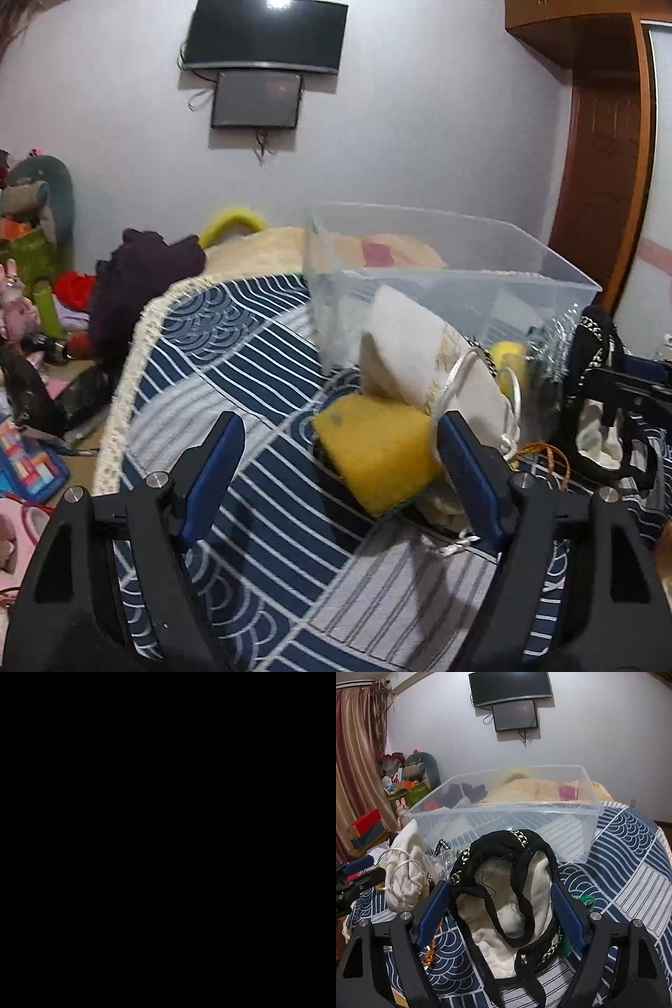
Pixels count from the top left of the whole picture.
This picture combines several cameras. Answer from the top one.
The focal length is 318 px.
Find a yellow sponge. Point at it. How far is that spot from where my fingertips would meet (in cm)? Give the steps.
Where the fingertips would meet: at (341, 417), depth ≈ 13.1 cm
Yellow sponge: at (377, 449), depth ≈ 11.2 cm
Forward = object depth - fingertip depth = 11.2 - 13.1 = -1.9 cm
Right of the fingertips ≈ 1.3 cm
Down from the fingertips ≈ 0.8 cm
Distance = √(forward² + right² + down²) = √((-1.9)² + 1.3² + 0.8²) = 2.4 cm
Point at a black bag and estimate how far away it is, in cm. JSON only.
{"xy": [578, 372], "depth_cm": 15.1}
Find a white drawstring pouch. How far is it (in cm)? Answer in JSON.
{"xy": [423, 356], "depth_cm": 13.1}
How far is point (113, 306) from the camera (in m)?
0.55
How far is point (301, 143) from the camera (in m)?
1.34
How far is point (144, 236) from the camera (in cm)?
70.5
